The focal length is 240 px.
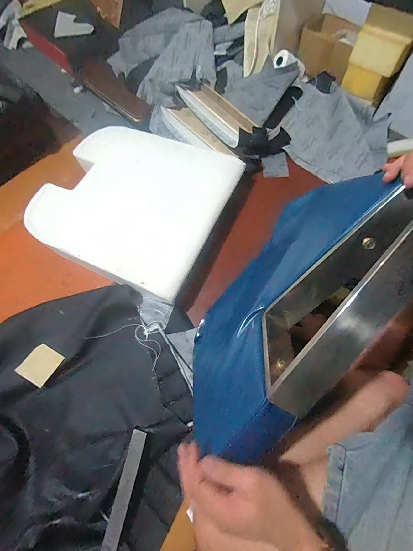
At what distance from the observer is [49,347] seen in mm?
632

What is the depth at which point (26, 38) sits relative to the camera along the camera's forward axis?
49.94 inches

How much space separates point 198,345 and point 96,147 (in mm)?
717

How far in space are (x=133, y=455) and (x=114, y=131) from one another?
92.0 cm

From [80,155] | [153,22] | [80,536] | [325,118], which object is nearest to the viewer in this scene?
[80,536]

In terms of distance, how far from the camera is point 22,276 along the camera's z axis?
2.649 feet

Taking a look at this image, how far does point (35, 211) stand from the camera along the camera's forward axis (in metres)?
0.720

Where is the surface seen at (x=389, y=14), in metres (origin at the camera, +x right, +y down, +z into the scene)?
(0.503, -0.718, 0.668)

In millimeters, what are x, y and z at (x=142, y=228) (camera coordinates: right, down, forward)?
(-189, -139, 716)

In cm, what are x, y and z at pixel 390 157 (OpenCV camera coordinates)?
(62.5, -40.0, 82.6)

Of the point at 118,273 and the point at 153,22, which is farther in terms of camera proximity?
the point at 153,22

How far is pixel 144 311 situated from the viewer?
0.676 metres

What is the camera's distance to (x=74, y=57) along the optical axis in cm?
110.8

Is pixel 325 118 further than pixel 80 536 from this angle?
Yes

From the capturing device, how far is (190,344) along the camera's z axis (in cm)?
63.7

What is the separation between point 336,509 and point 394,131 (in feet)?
3.853

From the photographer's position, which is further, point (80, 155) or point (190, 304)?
point (80, 155)

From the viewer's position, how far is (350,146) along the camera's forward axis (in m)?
0.830

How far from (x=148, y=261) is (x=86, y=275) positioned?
254 millimetres

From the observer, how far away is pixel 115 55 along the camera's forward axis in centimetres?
110.3

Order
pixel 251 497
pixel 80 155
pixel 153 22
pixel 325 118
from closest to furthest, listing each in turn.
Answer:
pixel 251 497, pixel 80 155, pixel 325 118, pixel 153 22

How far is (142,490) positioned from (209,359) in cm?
29.5

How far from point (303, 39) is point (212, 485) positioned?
4.513ft
